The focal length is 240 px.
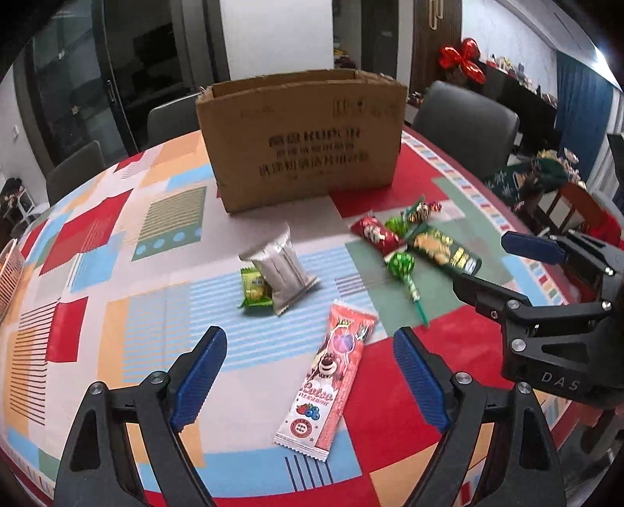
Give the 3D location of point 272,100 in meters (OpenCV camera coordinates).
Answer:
(-0.036, -0.161, 0.192)

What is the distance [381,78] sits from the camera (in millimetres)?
243

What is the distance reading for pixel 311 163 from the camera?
263 millimetres

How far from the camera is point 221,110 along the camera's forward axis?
0.187m

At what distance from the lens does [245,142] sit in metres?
0.222

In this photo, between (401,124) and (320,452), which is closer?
(320,452)

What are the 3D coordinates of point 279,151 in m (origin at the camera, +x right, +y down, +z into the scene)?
(-0.033, -0.125, 0.240)

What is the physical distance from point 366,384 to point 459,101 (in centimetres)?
86.5

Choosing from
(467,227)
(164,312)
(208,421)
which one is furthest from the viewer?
(467,227)

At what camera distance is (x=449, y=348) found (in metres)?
0.175

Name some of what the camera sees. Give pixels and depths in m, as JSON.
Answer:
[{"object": "silver packet", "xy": [283, 269], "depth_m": 0.195}, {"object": "cardboard box", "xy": [300, 140], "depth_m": 0.236}, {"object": "pink Lotso packet", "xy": [330, 376], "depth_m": 0.160}, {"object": "small green packet", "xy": [256, 287], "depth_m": 0.207}]

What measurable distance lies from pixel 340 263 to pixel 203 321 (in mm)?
144

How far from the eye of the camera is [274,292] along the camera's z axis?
8.13 inches

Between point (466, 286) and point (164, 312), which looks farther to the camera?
point (164, 312)

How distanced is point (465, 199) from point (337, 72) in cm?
28.2

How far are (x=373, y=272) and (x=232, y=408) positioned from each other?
7.00 inches

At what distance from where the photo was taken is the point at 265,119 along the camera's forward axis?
207 mm

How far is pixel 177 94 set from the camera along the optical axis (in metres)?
1.264
